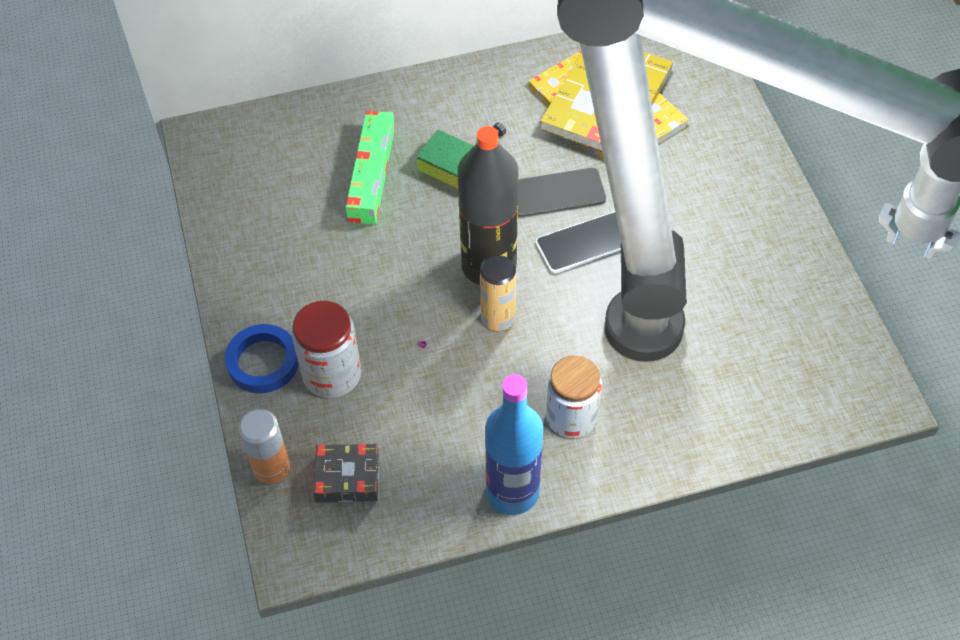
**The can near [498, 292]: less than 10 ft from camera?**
yes

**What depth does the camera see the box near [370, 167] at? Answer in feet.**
Somewhere near 7.0 ft.

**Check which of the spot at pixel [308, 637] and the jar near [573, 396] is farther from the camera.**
The spot at pixel [308, 637].

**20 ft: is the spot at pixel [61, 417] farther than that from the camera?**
no

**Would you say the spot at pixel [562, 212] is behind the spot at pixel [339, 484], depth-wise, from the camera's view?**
yes

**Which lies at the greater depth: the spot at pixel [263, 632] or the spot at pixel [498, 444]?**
The spot at pixel [263, 632] is further.

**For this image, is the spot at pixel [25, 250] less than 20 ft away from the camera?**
yes

